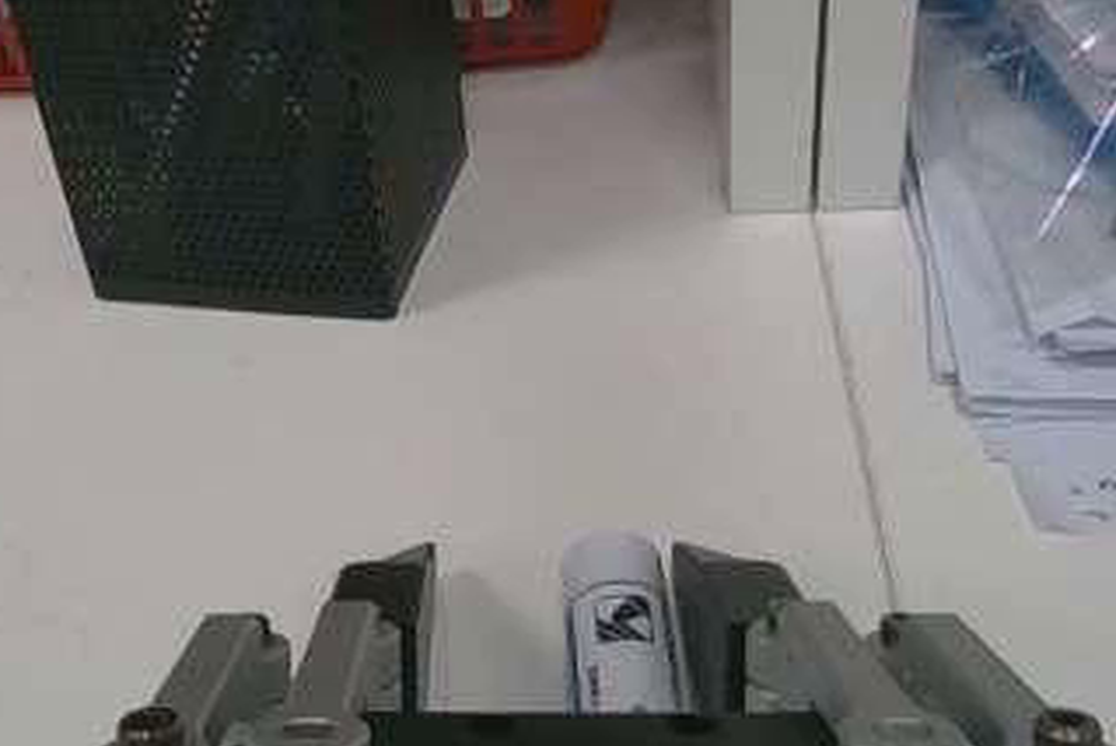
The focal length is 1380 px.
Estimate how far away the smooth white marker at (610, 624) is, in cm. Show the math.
True size ≈ 1.6 cm
Opposite edges: (564, 628), (669, 621)
Size in the image = √((669 - 564)² + (628 - 621)²) = 105 px
Depth = focal length · true size / size in the image = 1380 · 1.6 / 105 = 21.0 cm
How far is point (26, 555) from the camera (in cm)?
24.9
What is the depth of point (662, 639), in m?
0.204
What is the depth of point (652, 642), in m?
0.202
